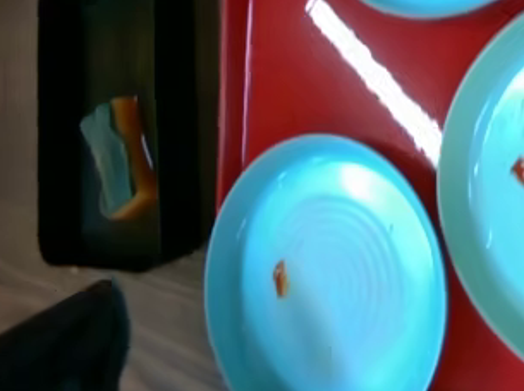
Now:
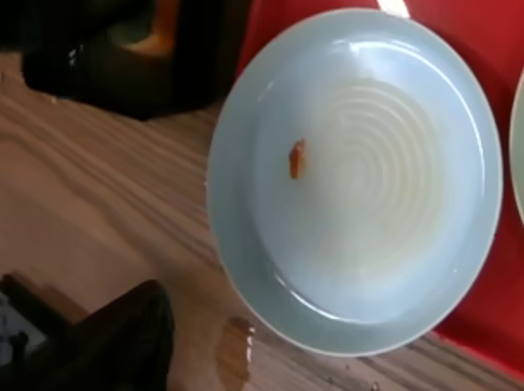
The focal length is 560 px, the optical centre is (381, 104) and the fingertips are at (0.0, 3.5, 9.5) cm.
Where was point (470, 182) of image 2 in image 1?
[420, 267]
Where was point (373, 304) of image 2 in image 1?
out of view
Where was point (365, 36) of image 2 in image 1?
[311, 160]
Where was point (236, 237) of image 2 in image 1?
[242, 362]
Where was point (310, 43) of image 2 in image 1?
[269, 175]
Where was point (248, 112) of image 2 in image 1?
[231, 247]
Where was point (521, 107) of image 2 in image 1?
[444, 191]
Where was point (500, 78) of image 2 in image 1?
[423, 170]
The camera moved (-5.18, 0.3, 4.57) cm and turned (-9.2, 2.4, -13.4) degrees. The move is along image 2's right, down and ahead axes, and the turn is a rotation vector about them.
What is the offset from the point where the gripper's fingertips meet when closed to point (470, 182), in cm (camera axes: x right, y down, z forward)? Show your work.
Same point in image 1: (420, 267)
Lens distortion: small
With the camera's turn undone = (420, 267) rotated by (9.2, -2.4, 13.4) degrees = (369, 175)
Parallax in x = 369 - 470 = -101 px
Pixels from centre = 369 - 381 = -12 px
Depth = (focal length * move right - pixels from centre * move ahead) / parallax = (560 * (-5.18) - (-12) * 4.57) / (-101) = (-2900.8 - (-54.84)) / (-101) = -2845.96 / (-101) = 28.2 cm
Right of the camera = (x - centre x) * depth / focal length = (470 - 381) * 28.2 / 560 = 4.5 cm
Down from the camera = (y - centre y) * depth / focal length = (182 - 104) * 28.2 / 560 = 3.9 cm
Offset = (right, down, depth) - fingertips = (4.5, 3.9, 28.2) - (0.0, 3.5, 9.5) = (4.5, 0.4, 18.7) cm
Between the fingers? no
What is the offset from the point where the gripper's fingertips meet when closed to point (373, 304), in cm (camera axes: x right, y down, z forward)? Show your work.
Same point in image 1: out of view, so can't triangulate
Depth ~ 30.6 cm
Right of the camera = (x - centre x) * depth / focal length = (373 - 381) * 30.6 / 560 = -0.4 cm
Down from the camera = (y - centre y) * depth / focal length = (304 - 104) * 30.6 / 560 = 10.9 cm
Offset = (right, down, depth) - fingertips = (-0.4, 10.9, 30.6) - (0.0, 3.5, 9.5) = (-0.4, 7.4, 21.1) cm
Between the fingers? no
